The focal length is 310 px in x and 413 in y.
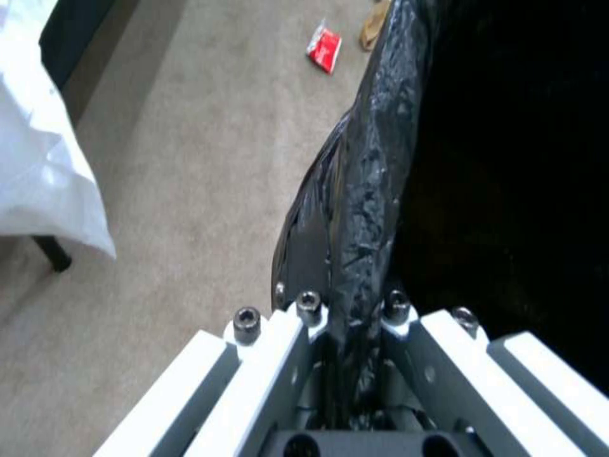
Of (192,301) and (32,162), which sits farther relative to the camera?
(192,301)

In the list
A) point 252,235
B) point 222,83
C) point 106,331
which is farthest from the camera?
point 222,83

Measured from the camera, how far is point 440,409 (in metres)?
0.076

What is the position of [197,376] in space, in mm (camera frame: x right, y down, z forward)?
(-26, 27, 73)

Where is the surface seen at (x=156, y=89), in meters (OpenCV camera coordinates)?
(-0.399, -0.275, 0.826)

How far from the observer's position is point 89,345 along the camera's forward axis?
20.09 inches

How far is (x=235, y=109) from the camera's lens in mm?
827

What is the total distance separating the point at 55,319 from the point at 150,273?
0.156 m

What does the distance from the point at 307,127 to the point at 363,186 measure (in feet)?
2.480

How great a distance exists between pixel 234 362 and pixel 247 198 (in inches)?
24.50

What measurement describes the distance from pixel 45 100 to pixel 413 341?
0.366 m

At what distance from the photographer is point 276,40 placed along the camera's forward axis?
3.292ft

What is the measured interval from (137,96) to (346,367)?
2.924 feet

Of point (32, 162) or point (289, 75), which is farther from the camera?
point (289, 75)

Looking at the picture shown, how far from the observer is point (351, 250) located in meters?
0.090

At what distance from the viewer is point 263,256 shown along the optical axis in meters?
0.631

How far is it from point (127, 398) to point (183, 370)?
0.509m

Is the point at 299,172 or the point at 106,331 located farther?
the point at 299,172

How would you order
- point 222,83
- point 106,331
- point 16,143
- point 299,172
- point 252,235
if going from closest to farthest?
point 16,143, point 106,331, point 252,235, point 299,172, point 222,83

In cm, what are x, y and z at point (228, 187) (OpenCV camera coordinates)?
(-17.5, -6.6, 70.2)

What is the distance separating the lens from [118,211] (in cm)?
63.7

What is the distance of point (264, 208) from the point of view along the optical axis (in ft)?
2.253

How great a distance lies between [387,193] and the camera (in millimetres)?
92
